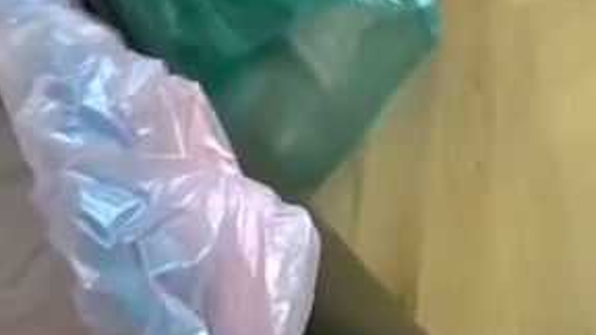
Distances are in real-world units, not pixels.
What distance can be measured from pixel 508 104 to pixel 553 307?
0.465ft

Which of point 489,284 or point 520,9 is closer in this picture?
point 489,284

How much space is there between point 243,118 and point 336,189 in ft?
0.326

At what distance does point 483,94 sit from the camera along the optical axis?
483 mm

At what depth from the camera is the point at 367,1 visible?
43.7 centimetres

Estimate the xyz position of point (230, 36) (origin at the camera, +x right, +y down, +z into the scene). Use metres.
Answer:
(-0.043, -0.081, 0.425)

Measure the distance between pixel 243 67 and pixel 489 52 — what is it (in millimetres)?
181

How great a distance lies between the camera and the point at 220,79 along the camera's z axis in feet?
1.372

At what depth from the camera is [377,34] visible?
0.442m

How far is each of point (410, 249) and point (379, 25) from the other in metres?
0.140

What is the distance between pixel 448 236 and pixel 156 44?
0.219 metres

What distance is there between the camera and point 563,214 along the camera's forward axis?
1.377 feet

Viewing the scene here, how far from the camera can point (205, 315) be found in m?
0.080

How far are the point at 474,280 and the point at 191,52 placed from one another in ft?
0.719

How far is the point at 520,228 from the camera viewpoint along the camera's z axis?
424 millimetres

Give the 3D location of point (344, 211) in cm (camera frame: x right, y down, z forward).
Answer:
(3.0, 3.1, 47.2)

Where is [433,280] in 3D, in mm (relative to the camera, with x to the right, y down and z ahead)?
(80, 70, 425)

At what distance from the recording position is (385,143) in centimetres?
49.1

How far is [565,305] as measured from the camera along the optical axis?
391 millimetres
